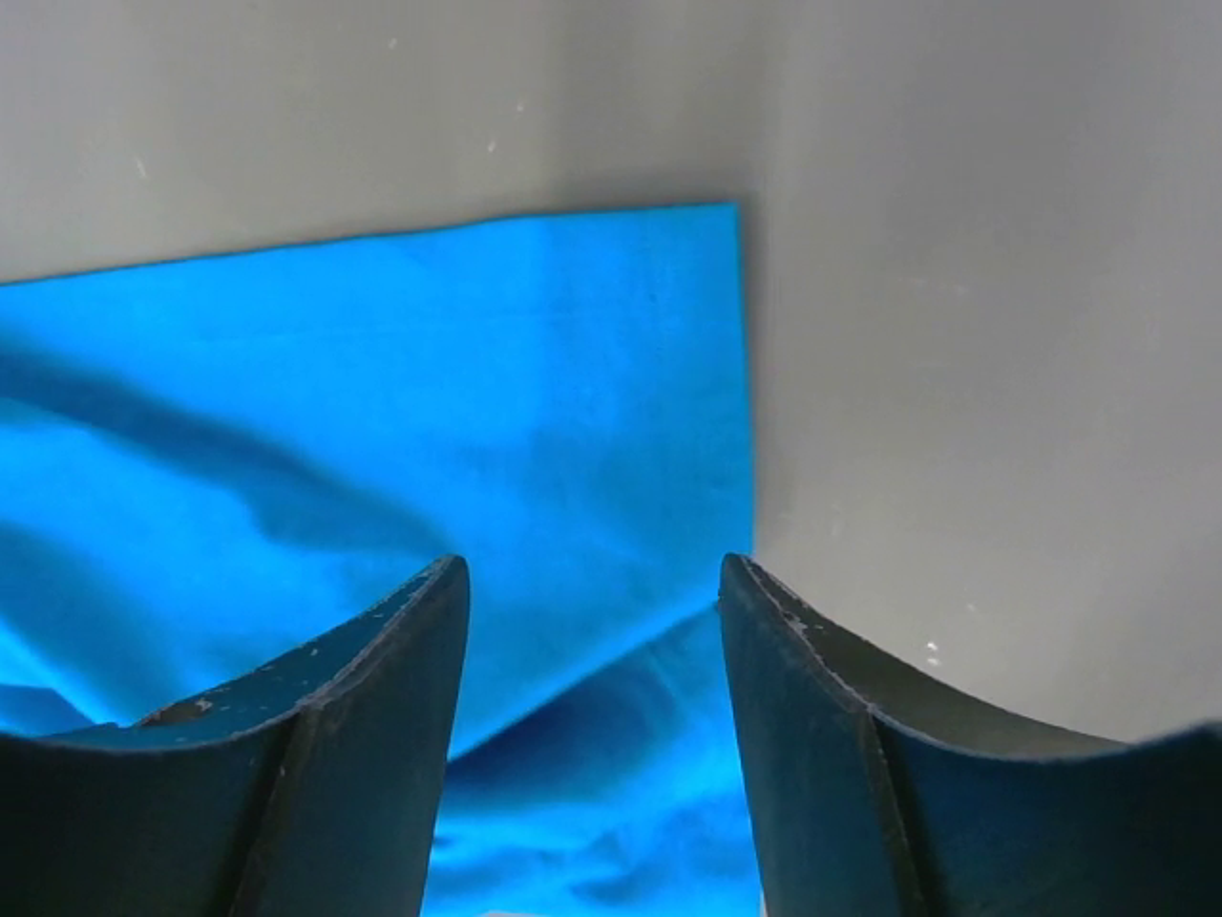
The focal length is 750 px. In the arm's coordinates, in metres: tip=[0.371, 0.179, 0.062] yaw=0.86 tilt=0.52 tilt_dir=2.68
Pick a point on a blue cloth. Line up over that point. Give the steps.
Blue cloth: at (249, 438)
Going straight down, the gripper lands at: (616, 488)
Offset right in the picture: about -0.094 m
Offset up in the picture: about 0.010 m
Picture right, in the arm's axes = (cos(yaw), sin(yaw)) = (cos(0.86), sin(0.86)) = (0.652, 0.758)
Picture up, in the arm's axes = (-sin(yaw), cos(yaw)) = (-0.758, 0.652)
Move = offset right * picture right + offset up * picture up = -0.094 * (0.652, 0.758) + 0.010 * (-0.758, 0.652) = (-0.069, -0.065) m
Goal = tip + move = (0.371, 0.179) + (-0.069, -0.065) = (0.302, 0.114) m
Length of the move = sqrt((-0.069)^2 + (-0.065)^2) = 0.095 m
Lined up already (within 0.02 m)? 0.095 >= 0.02, so no
